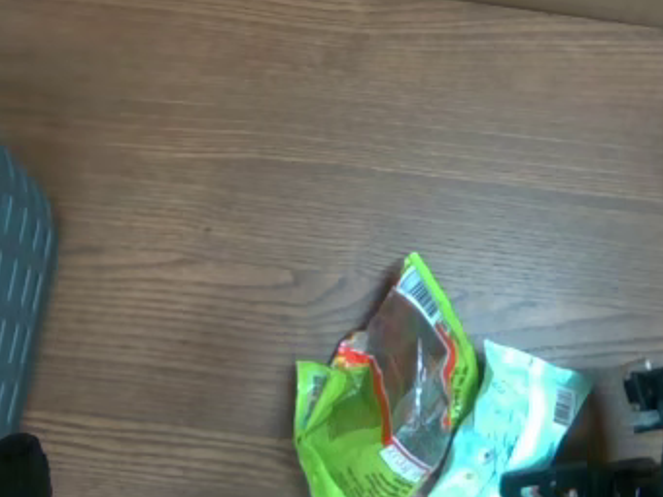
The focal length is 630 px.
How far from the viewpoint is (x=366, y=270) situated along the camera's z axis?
0.49 metres

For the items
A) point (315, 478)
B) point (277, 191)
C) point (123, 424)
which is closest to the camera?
point (315, 478)

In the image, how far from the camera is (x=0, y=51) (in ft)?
1.76

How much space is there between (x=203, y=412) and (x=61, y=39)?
0.33 m

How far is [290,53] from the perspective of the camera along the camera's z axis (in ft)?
1.75

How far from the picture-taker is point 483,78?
20.69 inches

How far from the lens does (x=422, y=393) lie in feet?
1.32

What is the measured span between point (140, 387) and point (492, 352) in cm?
25.6

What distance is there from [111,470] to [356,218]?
0.26 metres

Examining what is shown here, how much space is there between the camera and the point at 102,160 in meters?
0.51

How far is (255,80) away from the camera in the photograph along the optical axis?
527 mm

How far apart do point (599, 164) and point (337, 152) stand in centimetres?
21.6

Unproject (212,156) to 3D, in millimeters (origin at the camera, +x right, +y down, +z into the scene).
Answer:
(-93, -74, 511)

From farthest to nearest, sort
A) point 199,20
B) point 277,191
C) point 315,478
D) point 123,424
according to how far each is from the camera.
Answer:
point 199,20, point 277,191, point 123,424, point 315,478

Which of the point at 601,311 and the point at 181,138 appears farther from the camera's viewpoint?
the point at 181,138

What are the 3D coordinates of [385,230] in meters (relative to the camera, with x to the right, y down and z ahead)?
(0.044, -0.014, 0.494)

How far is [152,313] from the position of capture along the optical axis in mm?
481

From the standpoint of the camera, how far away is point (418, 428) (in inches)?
15.52

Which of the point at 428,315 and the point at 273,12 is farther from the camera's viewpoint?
the point at 273,12

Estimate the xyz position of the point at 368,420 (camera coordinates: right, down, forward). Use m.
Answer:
(0.024, 0.110, 0.405)

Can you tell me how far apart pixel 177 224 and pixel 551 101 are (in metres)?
0.32

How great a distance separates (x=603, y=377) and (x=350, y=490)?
0.686 feet

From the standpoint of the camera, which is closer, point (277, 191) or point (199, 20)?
point (277, 191)
